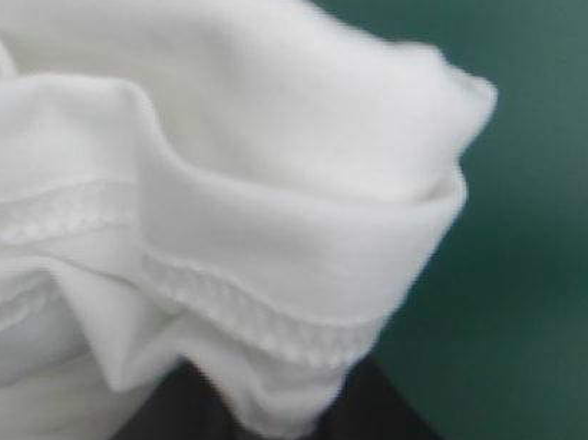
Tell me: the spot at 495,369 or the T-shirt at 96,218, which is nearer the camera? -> T-shirt at 96,218
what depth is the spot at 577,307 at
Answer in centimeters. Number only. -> 13.5
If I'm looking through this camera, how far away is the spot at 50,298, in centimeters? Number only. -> 9.7
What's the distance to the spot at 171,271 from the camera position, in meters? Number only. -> 0.089
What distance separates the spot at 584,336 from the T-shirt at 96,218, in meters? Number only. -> 0.094
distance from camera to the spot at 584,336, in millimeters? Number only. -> 136
